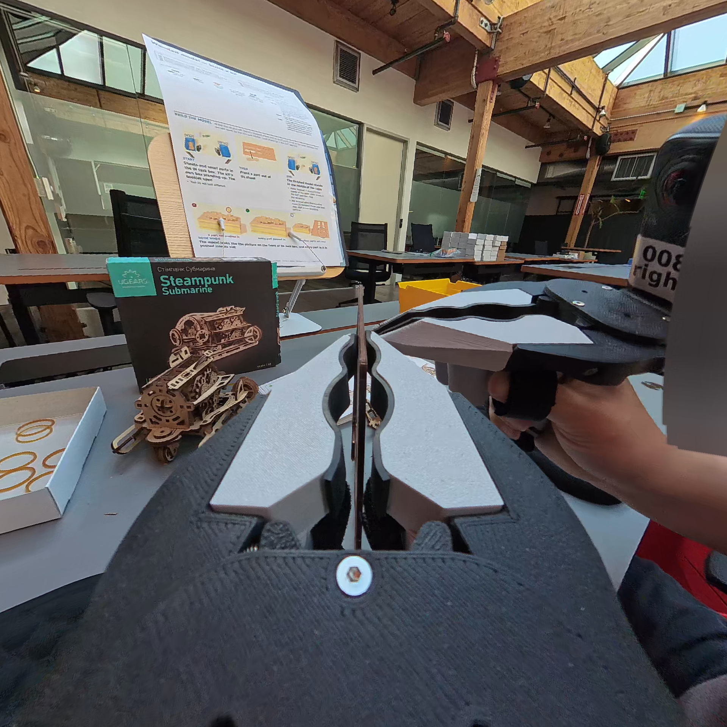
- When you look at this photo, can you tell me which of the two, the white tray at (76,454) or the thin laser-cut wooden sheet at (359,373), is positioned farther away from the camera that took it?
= white tray
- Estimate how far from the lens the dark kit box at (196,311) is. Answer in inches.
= 16.0
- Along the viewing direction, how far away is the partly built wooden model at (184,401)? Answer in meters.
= 0.292
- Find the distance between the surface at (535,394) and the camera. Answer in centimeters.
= 15.7
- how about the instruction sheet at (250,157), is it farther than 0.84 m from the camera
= No.
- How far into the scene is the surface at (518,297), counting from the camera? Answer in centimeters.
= 18.0
